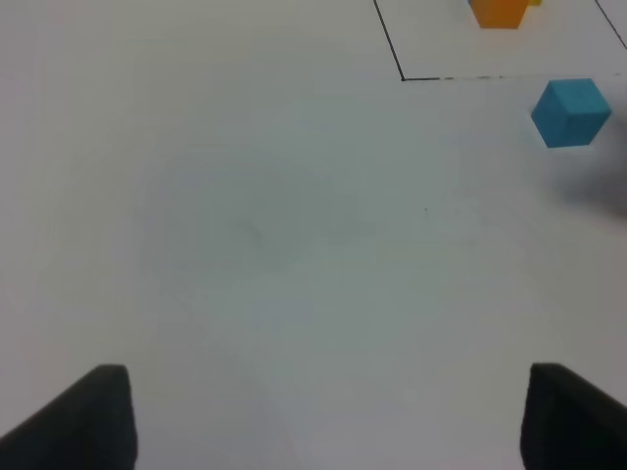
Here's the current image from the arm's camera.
Is the blue block further left than the gripper is?
A) No
B) Yes
Answer: A
I'd like the distance from the camera to the blue block.
A) 46.4 cm
B) 27.8 cm
C) 16.7 cm
D) 77.3 cm
Answer: A
